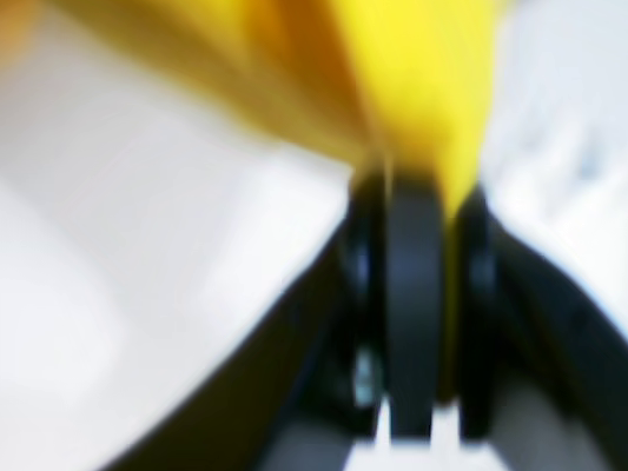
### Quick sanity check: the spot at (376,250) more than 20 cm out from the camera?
no

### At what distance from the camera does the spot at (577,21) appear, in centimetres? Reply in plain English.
In camera coordinates, the spot at (577,21) has a depth of 56.2 cm.

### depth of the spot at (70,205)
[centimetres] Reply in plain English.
The spot at (70,205) is at a depth of 37.1 cm.

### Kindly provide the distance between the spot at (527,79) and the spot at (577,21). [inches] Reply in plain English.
The distance separating the spot at (527,79) and the spot at (577,21) is roughly 3.6 in.

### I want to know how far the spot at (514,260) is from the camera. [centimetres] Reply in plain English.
In camera coordinates, the spot at (514,260) has a depth of 8.7 cm.

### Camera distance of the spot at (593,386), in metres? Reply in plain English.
The camera is separated from the spot at (593,386) by 0.065 m.

